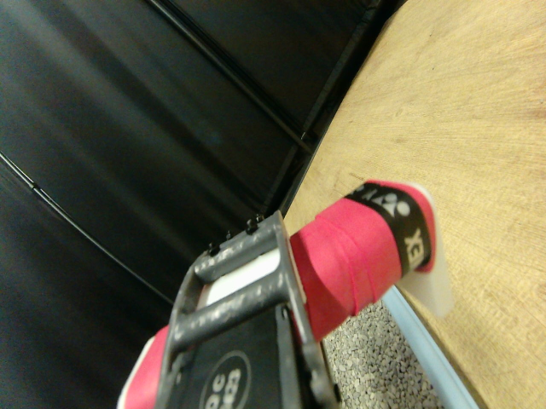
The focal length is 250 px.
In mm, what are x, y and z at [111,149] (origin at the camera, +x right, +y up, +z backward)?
(-363, 77, -621)

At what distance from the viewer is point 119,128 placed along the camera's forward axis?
2.042ft

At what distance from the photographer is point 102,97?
615 mm

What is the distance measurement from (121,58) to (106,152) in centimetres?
22.9

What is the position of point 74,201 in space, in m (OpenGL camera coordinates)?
(-0.448, -0.049, -0.614)

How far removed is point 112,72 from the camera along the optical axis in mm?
614

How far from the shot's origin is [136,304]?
643 mm

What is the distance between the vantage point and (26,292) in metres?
0.620

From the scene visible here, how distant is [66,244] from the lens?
0.620 meters

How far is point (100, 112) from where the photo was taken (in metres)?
0.615

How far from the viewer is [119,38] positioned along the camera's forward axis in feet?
1.987

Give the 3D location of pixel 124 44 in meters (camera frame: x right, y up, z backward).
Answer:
(-0.323, 0.323, -0.608)

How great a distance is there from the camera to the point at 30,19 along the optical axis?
588 millimetres

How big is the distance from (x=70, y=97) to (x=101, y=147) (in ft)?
0.449
